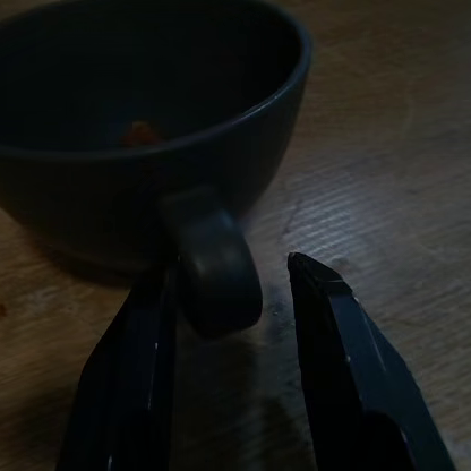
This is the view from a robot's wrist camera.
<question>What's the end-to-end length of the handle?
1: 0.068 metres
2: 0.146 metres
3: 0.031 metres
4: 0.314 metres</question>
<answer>3: 0.031 metres</answer>
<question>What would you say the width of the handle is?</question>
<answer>0.015 metres.</answer>
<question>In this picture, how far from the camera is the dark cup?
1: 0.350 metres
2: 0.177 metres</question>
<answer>2: 0.177 metres</answer>
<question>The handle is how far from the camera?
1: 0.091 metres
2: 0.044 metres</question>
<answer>1: 0.091 metres</answer>
